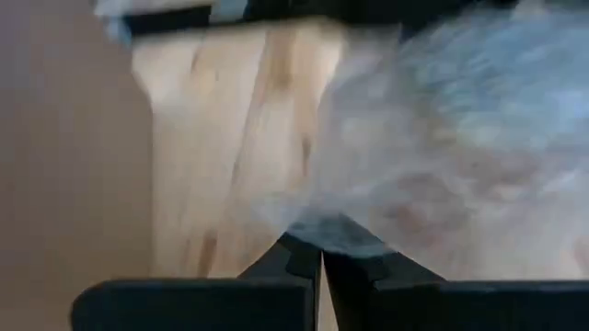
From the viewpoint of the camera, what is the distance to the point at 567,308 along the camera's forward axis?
3.5 cm

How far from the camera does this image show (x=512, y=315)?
3.5 cm

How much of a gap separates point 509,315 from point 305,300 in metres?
0.025

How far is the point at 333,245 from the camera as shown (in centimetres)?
7.8

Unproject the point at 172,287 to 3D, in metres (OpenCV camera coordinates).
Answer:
(-0.014, 0.014, 0.034)

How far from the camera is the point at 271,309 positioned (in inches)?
1.35

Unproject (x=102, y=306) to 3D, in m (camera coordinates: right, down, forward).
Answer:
(-0.022, 0.016, 0.034)

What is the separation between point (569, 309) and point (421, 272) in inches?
1.06

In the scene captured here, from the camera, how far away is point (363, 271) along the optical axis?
0.062m

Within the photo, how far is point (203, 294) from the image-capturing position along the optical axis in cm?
3.4

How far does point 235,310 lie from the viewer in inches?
1.35

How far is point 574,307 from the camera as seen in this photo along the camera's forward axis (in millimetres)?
35

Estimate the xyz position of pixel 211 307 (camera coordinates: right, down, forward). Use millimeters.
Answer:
(-10, 16, 34)

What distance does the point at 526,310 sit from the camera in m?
0.035
